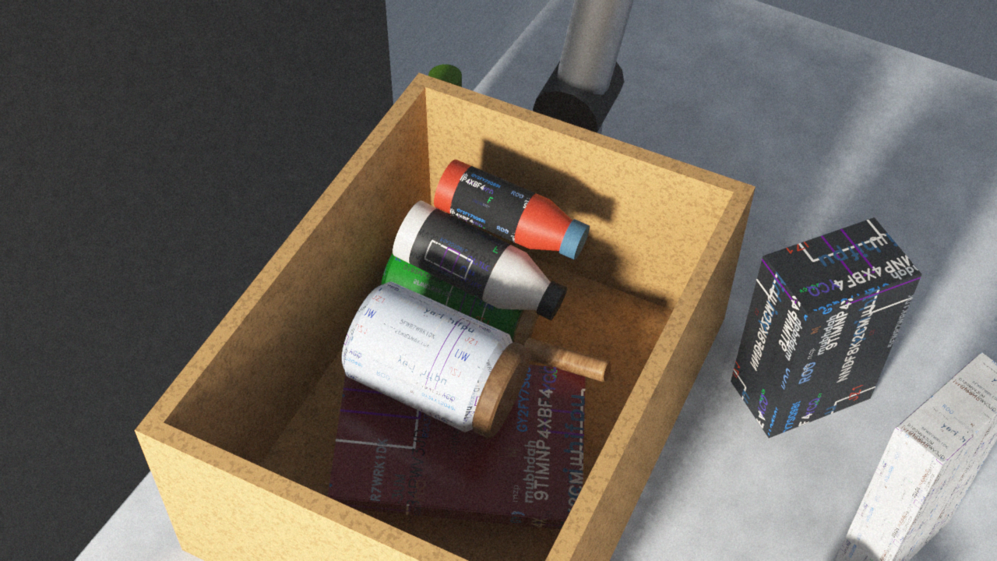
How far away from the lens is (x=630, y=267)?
3.648 ft

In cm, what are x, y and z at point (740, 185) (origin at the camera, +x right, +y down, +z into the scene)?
(19.0, -7.5, 99.5)

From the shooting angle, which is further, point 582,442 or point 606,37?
point 606,37

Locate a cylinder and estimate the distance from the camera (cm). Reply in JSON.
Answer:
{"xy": [568, 360], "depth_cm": 100.2}

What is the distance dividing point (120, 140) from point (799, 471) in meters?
0.773

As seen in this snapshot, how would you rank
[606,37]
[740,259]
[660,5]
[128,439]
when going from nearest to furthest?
[606,37] → [740,259] → [660,5] → [128,439]

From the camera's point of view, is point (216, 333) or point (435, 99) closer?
point (216, 333)

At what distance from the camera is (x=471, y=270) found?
1.008 m

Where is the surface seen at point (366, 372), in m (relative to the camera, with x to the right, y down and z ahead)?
(-0.098, 0.068, 0.936)

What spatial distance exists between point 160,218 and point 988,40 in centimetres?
176.3

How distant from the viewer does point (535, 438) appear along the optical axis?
976mm

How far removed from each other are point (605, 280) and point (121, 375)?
2.195 feet

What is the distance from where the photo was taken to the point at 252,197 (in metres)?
1.621

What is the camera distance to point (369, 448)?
0.957m

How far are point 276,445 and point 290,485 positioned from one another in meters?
0.219

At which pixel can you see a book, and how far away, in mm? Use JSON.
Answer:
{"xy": [461, 464], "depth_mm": 957}

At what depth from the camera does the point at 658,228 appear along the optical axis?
1.059 meters

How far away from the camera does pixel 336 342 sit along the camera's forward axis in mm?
1083

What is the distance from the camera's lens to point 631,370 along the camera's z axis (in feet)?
3.562
